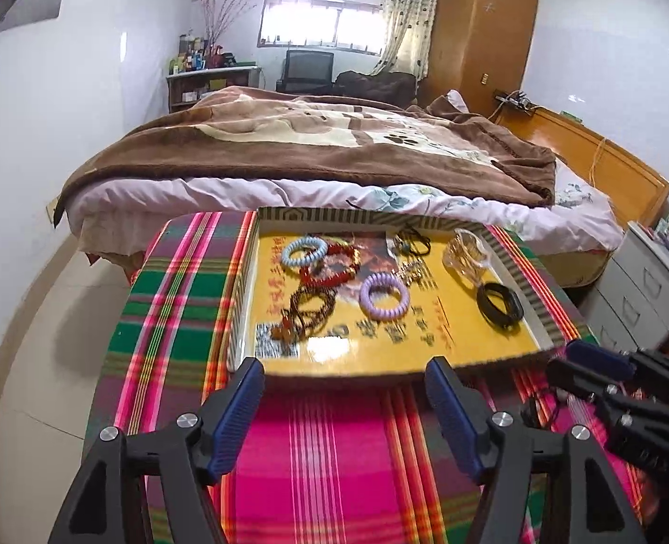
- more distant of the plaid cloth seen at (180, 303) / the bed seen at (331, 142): The bed.
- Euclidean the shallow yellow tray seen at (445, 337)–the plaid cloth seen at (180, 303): 26.6 cm.
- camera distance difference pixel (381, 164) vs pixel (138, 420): 59.1 cm.
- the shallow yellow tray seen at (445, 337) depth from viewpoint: 26.5 cm.
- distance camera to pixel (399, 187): 65.6 cm.
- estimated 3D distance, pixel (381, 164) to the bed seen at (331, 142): 19.3 cm.
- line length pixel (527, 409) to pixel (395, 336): 14.6 cm.
